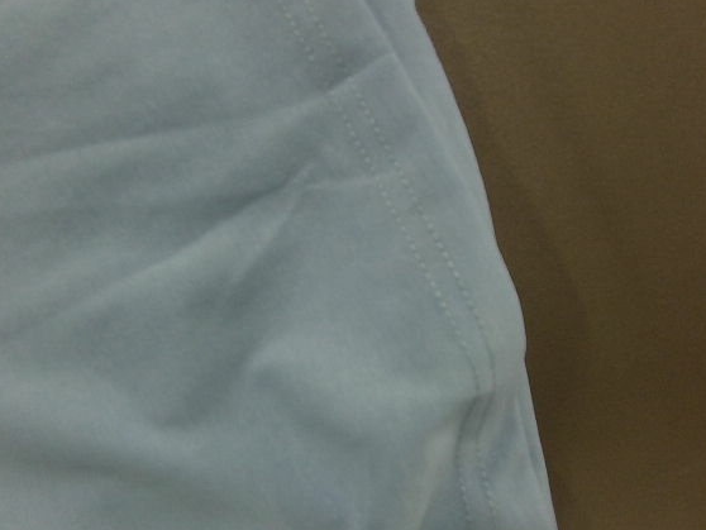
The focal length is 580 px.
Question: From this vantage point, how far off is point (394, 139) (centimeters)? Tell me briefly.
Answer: From the viewpoint of this photo, point (394, 139) is 15.9 cm away.

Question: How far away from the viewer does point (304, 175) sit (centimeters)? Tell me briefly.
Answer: Looking through the camera, point (304, 175) is about 15.9 cm away.

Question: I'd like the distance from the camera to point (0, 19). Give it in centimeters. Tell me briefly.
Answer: In this image, the depth of point (0, 19) is roughly 15.7 cm.

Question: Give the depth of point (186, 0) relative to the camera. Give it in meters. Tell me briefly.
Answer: From the lens, point (186, 0) is about 0.161 m away.

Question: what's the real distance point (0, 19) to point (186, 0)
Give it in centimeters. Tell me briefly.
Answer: Point (186, 0) lies at a distance from point (0, 19) of about 5.0 cm.

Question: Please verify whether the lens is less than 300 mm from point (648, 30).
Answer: Yes

